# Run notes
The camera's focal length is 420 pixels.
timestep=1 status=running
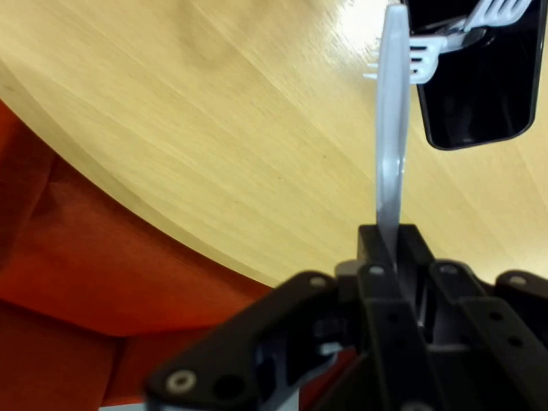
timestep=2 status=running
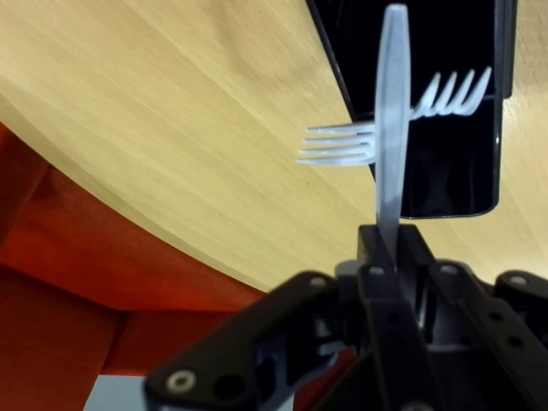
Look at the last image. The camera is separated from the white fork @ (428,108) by 164 mm.
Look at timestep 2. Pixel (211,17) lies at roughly 281 mm from the camera.
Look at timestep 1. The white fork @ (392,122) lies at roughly 152 mm from the camera.
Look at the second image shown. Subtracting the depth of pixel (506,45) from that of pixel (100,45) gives 175 mm.
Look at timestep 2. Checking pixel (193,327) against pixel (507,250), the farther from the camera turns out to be pixel (193,327).
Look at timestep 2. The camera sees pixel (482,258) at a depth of 520 mm.
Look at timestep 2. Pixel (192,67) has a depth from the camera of 321 mm.
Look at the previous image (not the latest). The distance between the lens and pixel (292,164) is 459 mm.
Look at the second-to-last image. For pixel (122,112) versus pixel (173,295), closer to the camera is pixel (122,112).
